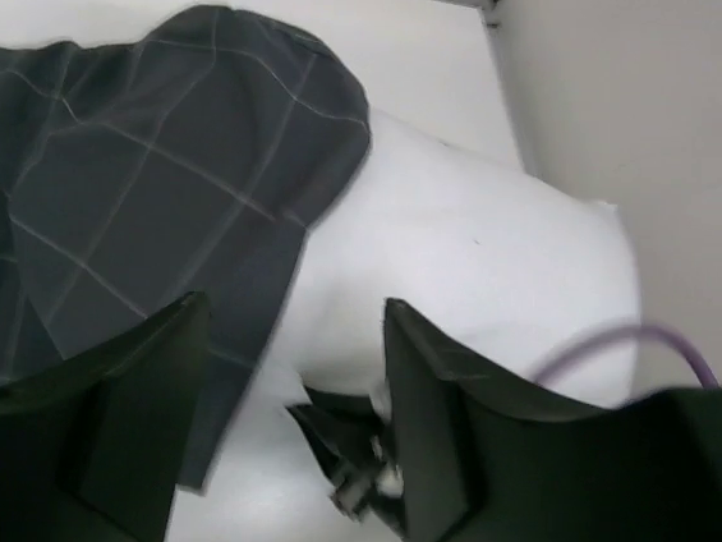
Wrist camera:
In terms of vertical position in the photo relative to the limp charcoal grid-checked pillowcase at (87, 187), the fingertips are further down.
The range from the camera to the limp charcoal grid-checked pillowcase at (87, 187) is 36.4 cm.
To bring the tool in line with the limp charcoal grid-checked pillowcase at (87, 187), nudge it left.
